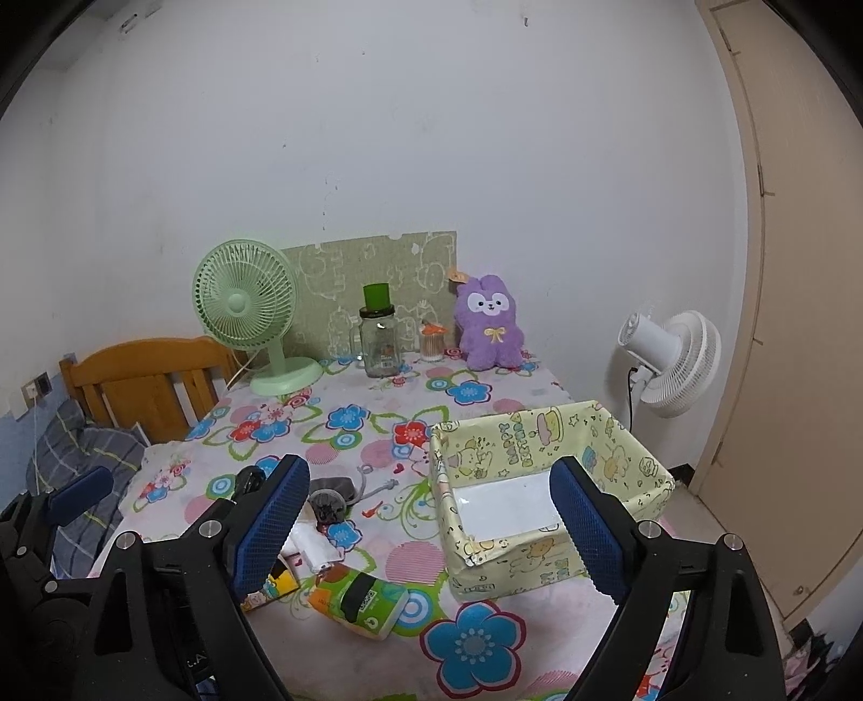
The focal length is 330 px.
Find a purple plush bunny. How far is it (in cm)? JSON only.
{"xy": [492, 339], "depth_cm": 66.6}
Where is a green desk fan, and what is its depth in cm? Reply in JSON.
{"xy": [244, 290], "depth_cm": 50.9}
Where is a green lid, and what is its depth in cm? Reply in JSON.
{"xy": [376, 293], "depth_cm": 63.1}
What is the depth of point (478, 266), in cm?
74.9
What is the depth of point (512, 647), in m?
0.192
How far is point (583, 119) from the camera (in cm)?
59.8
